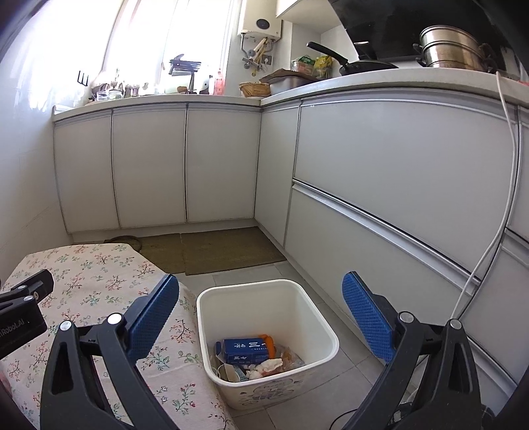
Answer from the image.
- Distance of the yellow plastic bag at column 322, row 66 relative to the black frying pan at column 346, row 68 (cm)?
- 70.4 centimetres
